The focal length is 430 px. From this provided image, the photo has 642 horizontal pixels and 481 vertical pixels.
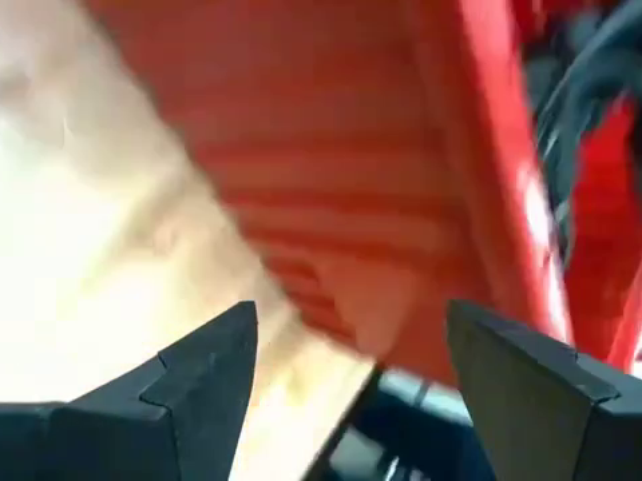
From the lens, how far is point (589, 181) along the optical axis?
1.298 feet

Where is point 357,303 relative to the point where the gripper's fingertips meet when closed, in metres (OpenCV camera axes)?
(0.011, 0.015, 0.131)

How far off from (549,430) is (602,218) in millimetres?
380

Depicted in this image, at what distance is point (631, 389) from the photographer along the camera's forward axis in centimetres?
6.1

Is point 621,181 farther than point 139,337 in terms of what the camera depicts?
Yes

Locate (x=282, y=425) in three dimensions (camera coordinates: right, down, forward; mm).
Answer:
(-31, 149, 347)

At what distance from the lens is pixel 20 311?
0.707ft

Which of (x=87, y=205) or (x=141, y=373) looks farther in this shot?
(x=87, y=205)

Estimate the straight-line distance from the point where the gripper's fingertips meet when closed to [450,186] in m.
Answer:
0.05

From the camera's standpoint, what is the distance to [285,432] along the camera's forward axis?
34.9 centimetres

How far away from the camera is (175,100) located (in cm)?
22.7

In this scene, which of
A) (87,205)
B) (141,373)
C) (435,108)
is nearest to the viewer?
(141,373)

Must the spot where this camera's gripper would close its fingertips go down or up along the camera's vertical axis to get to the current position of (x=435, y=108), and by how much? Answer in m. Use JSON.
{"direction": "up", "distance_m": 0.056}

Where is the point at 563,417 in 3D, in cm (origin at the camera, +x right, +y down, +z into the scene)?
(3.6, 2.6, 6.4)

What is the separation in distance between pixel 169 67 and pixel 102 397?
7.37 inches

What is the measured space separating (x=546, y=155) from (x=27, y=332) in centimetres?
27.9

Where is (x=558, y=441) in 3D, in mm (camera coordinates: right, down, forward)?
(36, 30, 65)

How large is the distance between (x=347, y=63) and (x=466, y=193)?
5.3cm

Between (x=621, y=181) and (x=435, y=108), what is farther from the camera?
(x=621, y=181)

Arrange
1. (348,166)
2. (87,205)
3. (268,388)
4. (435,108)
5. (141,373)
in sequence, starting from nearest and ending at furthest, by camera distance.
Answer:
(141,373)
(435,108)
(348,166)
(87,205)
(268,388)

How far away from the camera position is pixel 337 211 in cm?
19.0

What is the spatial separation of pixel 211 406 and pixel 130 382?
0.046 feet

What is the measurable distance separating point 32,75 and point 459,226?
211 millimetres

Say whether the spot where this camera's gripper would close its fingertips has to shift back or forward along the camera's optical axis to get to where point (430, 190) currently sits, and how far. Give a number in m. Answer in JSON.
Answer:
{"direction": "forward", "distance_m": 0.033}

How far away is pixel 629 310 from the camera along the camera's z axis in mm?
321

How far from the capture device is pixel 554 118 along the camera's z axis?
227mm

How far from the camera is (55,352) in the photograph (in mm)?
228
